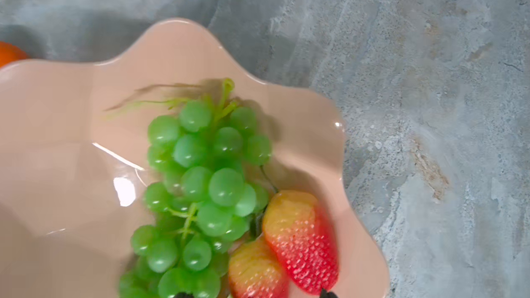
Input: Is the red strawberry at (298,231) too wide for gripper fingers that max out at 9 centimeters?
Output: no
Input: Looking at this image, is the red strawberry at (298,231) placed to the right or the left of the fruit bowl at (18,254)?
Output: right
